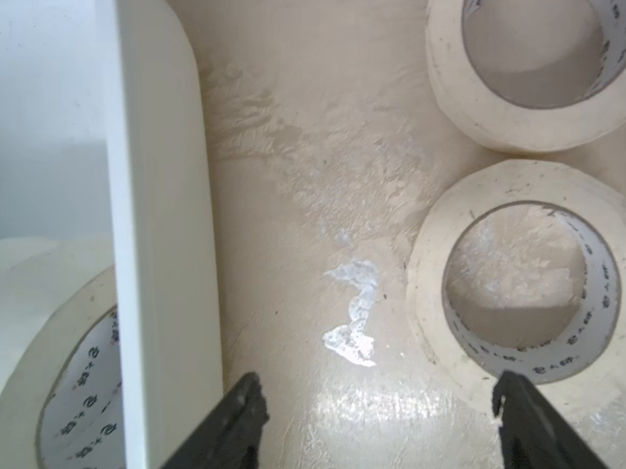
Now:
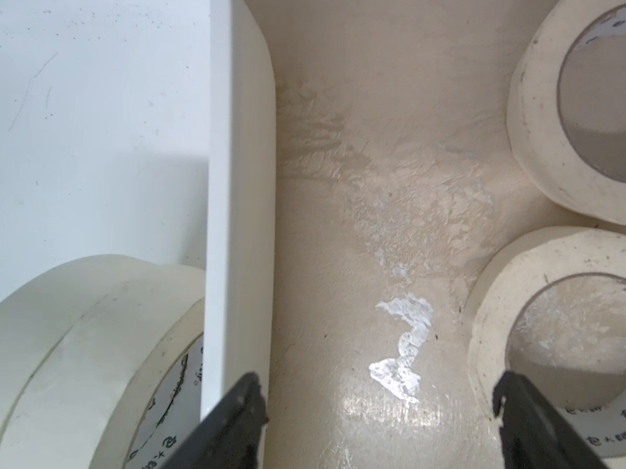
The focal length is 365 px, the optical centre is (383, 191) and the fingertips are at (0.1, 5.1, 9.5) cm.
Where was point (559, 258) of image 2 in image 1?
[482, 192]
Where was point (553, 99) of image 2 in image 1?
[459, 37]
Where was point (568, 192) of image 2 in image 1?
[484, 127]
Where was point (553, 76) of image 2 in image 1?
[457, 15]
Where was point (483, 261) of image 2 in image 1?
[421, 214]
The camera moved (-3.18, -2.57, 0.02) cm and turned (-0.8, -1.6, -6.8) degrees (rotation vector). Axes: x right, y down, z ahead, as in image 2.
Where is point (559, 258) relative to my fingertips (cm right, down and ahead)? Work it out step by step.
In image 1: (482, 192)
Lens distortion: small
Without the rotation = (482, 192) rotated by (0.8, 1.6, 6.8) degrees = (492, 199)
Disparity in x = 492 - 559 = -67 px
Pixels from centre = 492 - 383 = 109 px
Depth = (focal length · move right - pixels from centre · move ahead) / disparity = (365 · (-3.18) - 109 · 0.02) / (-67) = (-1160.7 - 2.18) / (-67) = -1162.88 / (-67) = 17.4 cm
Right of the camera ≈ 8.3 cm
Down from the camera ≈ 3.0 cm
From the fingertips = (right, down, depth) - fingertips = (8.3, 3.0, 17.4) - (0.1, 5.1, 9.5) = (8.2, -2.1, 7.9) cm
Would closing now pinch that exact spot? no
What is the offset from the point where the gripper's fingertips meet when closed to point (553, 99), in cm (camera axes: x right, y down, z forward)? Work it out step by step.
In image 1: (459, 37)
Lens distortion: small
Without the rotation = (459, 37) rotated by (0.8, 1.6, 6.8) degrees = (488, 41)
Disparity in x = 488 - 553 = -65 px
Pixels from centre = 488 - 383 = 105 px
Depth = (focal length · move right - pixels from centre · move ahead) / disparity = (365 · (-3.18) - 105 · 0.02) / (-65) = (-1160.7 - 2.1) / (-65) = -1162.8 / (-65) = 17.9 cm
Right of the camera ≈ 8.3 cm
Down from the camera ≈ -4.2 cm
From the fingertips = (right, down, depth) - fingertips = (8.3, -4.2, 17.9) - (0.1, 5.1, 9.5) = (8.2, -9.3, 8.4) cm
Would closing now pinch that exact spot? no
